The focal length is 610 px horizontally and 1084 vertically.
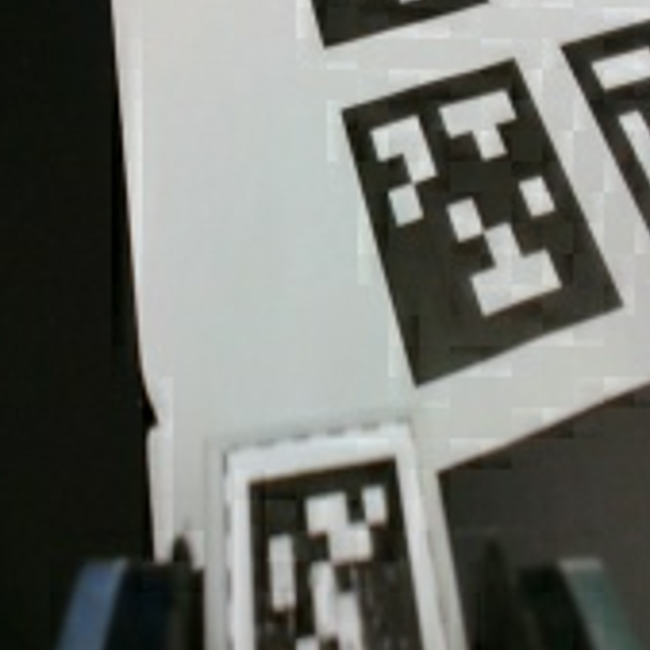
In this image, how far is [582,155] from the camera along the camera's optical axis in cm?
14.9

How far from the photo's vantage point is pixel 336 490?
80 millimetres

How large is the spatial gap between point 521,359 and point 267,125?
66 millimetres

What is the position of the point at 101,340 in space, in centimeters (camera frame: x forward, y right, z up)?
(12.2, -4.5, -0.2)

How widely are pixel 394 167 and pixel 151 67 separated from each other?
0.063 m

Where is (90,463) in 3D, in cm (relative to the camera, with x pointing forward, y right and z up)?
(11.2, -4.4, -1.4)

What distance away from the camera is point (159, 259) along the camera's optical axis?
0.426ft

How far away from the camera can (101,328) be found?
12.3 centimetres

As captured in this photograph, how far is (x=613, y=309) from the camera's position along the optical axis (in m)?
0.133

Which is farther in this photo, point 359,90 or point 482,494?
point 359,90

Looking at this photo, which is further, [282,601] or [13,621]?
[13,621]

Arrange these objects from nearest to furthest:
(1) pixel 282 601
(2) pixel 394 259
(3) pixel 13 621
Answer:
(1) pixel 282 601 < (3) pixel 13 621 < (2) pixel 394 259

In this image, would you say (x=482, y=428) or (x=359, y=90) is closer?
(x=482, y=428)

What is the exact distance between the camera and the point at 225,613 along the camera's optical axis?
74mm

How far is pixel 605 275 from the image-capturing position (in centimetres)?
13.6

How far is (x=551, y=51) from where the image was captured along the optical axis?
163mm

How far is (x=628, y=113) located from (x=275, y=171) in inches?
3.55

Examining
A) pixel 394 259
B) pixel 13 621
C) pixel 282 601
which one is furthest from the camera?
pixel 394 259

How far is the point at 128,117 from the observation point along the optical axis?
145 mm

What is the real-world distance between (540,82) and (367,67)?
45 millimetres

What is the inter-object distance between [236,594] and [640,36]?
0.148 metres

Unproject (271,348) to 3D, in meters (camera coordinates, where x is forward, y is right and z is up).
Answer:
(0.124, -0.011, -0.003)

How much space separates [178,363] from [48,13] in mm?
77
